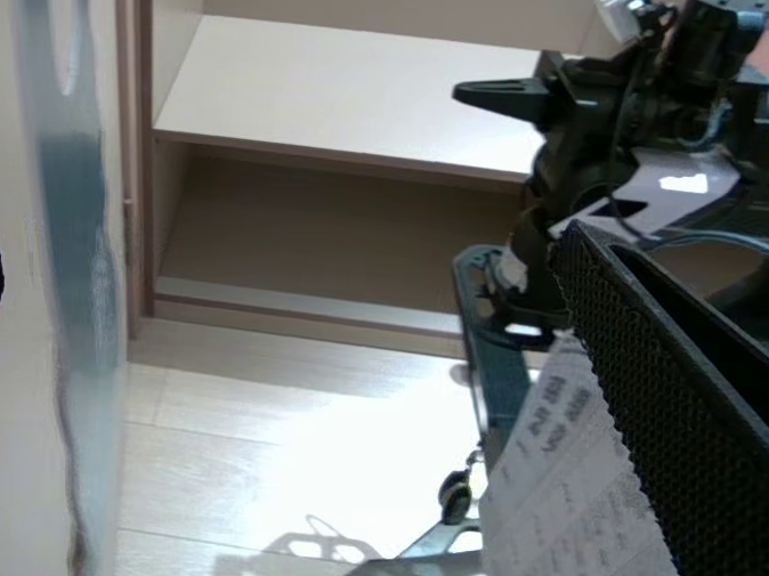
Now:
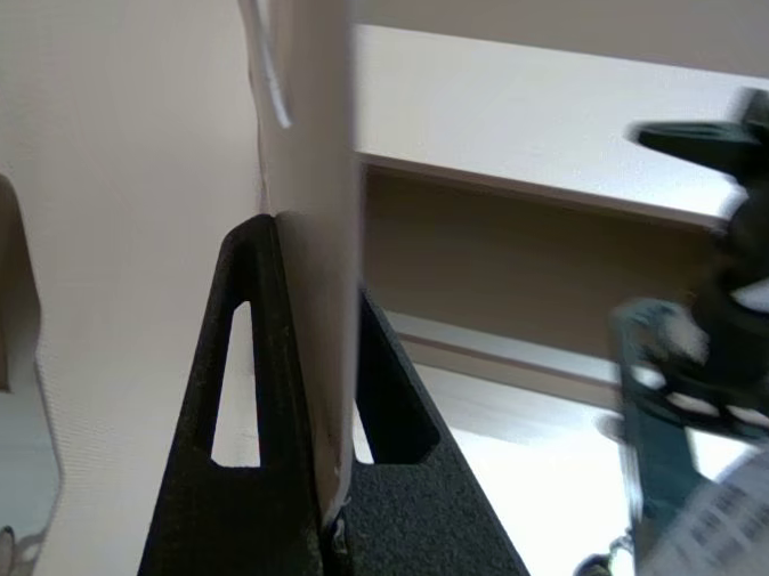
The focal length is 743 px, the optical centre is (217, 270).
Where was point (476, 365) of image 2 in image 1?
[336, 331]
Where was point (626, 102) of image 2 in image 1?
[451, 79]
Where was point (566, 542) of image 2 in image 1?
[428, 481]
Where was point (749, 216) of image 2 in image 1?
[549, 158]
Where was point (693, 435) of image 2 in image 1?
[526, 356]
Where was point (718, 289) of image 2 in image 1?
[534, 226]
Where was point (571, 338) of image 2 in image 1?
[418, 298]
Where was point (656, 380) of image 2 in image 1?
[490, 311]
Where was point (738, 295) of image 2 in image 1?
[551, 230]
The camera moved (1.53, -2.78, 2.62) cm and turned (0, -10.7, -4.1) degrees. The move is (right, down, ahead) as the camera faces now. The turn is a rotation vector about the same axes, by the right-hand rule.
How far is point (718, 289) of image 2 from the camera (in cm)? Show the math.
Same point in image 1: (534, 226)
Lens distortion: small
Corrected for the turn = (534, 226) rotated by (0, 10.7, 4.1) degrees = (717, 252)
Parallax in y = 252 - 289 = -37 px
Pixels from centre = 252 - 270 = -18 px
Depth = (focal length * move down - pixels from centre * move ahead) / parallax = (743 * (-2.78) - (-18) * 2.62) / (-37) = (-2065.54 - (-47.16)) / (-37) = -2018.38 / (-37) = 54.6 cm
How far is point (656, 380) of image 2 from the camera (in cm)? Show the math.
Same point in image 1: (490, 311)
Lens distortion: small
Corrected for the turn = (490, 311) rotated by (0, 10.7, 4.1) degrees = (657, 341)
Parallax in y = 341 - 380 = -39 px
Pixels from centre = 341 - 270 = 71 px
Depth = (focal length * move down - pixels from centre * move ahead) / parallax = (743 * (-2.78) - 71 * 2.62) / (-39) = (-2065.54 - 186.02) / (-39) = -2251.56 / (-39) = 57.7 cm
